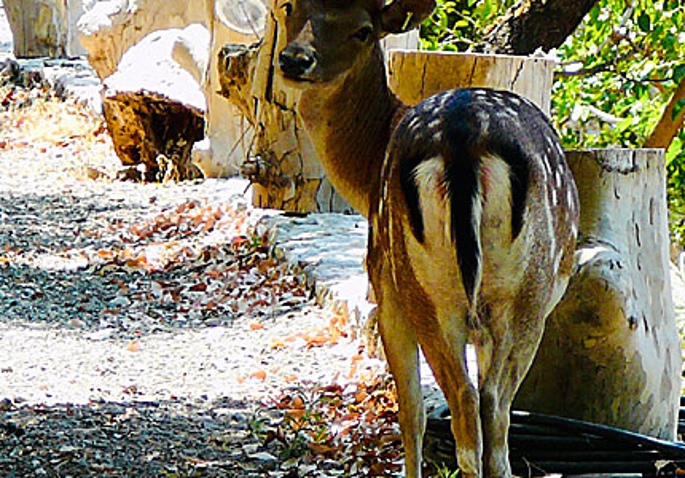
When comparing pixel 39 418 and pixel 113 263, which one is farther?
pixel 113 263

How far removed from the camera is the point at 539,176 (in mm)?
7842

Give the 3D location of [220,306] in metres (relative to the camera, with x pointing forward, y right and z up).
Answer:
(15.66, -0.63, -0.35)

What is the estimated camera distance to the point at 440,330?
306 inches

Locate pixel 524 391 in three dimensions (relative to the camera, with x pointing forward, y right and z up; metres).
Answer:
(10.39, 0.63, -0.53)

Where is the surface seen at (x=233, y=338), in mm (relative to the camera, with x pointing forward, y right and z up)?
(14501, -526, -480)

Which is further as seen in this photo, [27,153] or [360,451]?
[27,153]

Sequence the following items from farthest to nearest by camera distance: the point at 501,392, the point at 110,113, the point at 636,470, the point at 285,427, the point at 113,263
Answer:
the point at 110,113, the point at 113,263, the point at 285,427, the point at 636,470, the point at 501,392

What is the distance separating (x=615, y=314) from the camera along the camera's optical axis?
998 cm

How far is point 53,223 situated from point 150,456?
847cm

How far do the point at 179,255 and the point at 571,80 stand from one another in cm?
556

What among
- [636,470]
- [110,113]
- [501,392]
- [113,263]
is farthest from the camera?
[110,113]

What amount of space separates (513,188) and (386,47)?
9.15 metres

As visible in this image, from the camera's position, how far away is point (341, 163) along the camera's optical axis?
9.69 m

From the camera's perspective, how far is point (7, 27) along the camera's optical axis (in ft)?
108

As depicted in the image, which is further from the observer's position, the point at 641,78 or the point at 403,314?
the point at 641,78

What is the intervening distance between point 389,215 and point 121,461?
3.05 metres

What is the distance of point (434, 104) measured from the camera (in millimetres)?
8147

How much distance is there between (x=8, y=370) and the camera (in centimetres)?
1312

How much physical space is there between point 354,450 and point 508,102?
3005 mm

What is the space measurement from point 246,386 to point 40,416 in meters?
1.39

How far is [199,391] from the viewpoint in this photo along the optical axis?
1289 centimetres

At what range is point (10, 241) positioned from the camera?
18.3 meters
